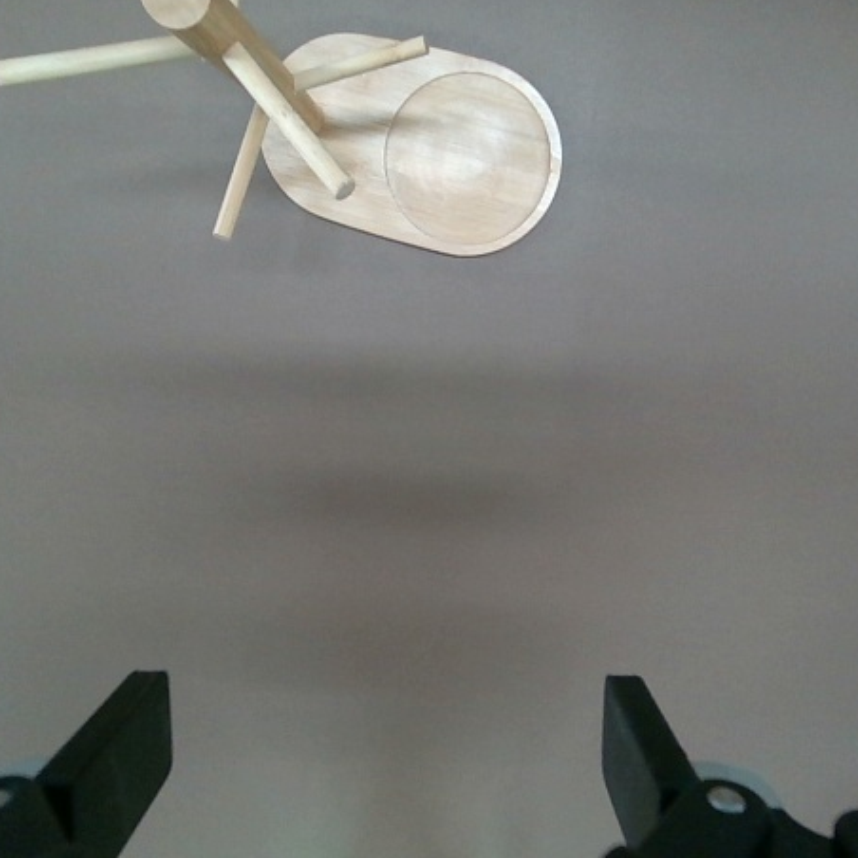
(1) What do the fingertips have to move, sideways, up/down and forward/back, to reach the rack at <243, 61>? Answer in cm.
Solution: left 6.6 cm, up 18.8 cm, forward 14.0 cm
